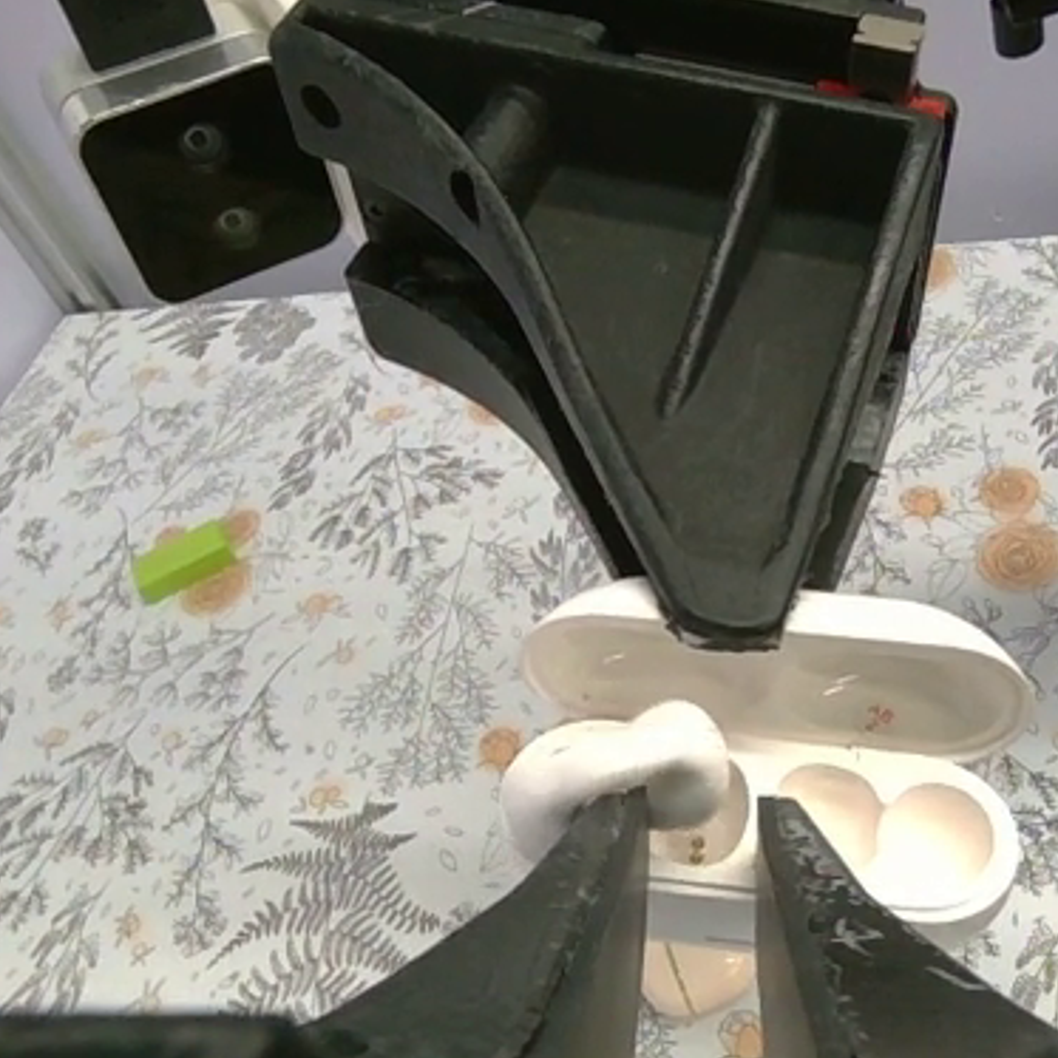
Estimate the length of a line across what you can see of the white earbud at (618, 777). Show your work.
Physical size ≈ 2.9 cm
Edges: (503, 803), (728, 754)
Apparent size = sqrt((728 - 503)^2 + (803 - 754)^2) = 230 px
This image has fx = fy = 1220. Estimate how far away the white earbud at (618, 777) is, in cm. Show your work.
Distance from the camera = focal length * physical size / apparent size = 1220 * 2.9 / 230 = 15.4 cm
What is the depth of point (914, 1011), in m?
0.082
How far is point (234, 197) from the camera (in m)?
0.229
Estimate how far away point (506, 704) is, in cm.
54.5
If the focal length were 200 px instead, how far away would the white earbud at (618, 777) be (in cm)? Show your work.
Distance from the camera = focal length * physical size / apparent size = 200 * 2.9 / 230 = 2.5 cm
